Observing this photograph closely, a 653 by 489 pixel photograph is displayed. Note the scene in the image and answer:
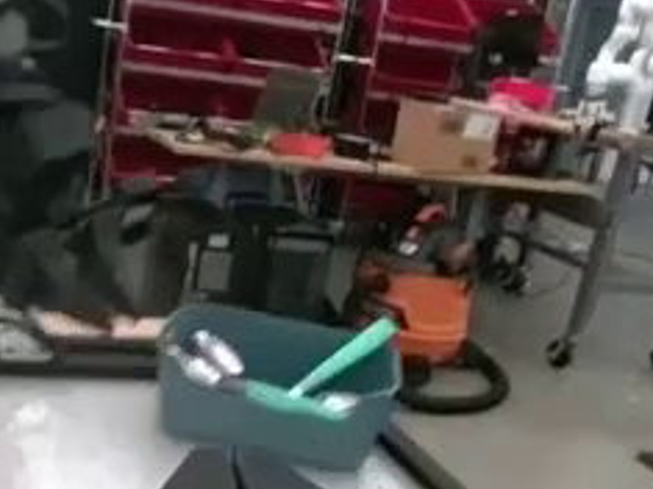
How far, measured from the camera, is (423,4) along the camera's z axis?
4.491 metres

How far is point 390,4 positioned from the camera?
14.476ft

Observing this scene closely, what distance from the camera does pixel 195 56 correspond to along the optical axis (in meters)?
3.812

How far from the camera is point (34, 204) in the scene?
55.2 cm

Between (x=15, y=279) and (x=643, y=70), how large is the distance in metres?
3.396

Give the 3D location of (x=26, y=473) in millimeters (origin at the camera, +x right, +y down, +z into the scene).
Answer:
(-216, 165, 613)

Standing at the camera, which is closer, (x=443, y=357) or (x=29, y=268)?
(x=29, y=268)

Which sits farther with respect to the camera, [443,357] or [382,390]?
[443,357]

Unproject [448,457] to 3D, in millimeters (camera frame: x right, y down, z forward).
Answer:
(352, 640, 2778)

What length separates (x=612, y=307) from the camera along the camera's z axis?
190.51 inches

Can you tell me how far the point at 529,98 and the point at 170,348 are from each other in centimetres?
373.8

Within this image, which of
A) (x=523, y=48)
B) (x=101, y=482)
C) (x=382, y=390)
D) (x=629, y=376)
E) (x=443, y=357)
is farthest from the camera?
(x=523, y=48)

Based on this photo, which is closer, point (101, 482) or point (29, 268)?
point (29, 268)

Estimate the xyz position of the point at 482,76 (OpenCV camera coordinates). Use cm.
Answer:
(66.9, -75.2, 439.9)

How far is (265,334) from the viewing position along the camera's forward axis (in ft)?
2.661

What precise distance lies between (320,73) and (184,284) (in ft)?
4.205

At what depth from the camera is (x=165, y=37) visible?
379.1 cm

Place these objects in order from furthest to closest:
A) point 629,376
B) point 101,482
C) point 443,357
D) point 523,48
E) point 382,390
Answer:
point 523,48 > point 629,376 > point 443,357 > point 382,390 > point 101,482

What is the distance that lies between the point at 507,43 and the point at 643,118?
3.114ft

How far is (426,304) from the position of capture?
3236 mm

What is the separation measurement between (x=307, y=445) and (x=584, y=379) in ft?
10.442

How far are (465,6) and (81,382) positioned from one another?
13.272 ft

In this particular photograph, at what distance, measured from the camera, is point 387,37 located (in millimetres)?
4369
